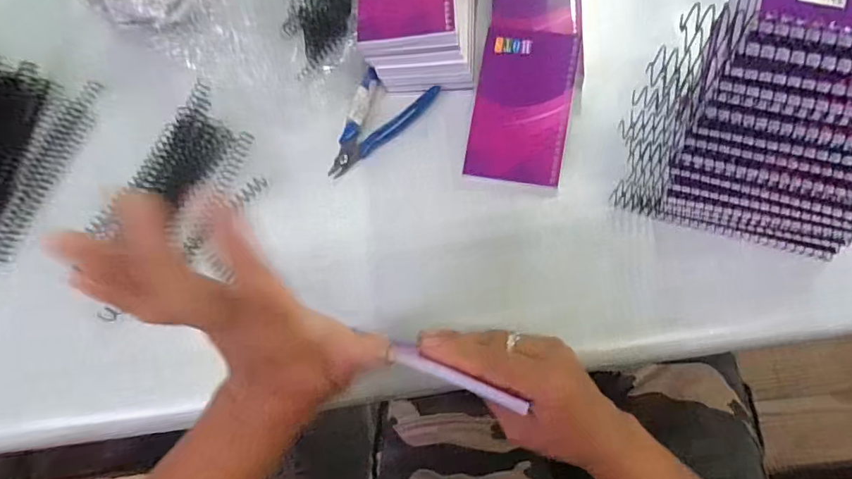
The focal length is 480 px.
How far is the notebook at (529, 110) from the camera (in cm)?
39.7
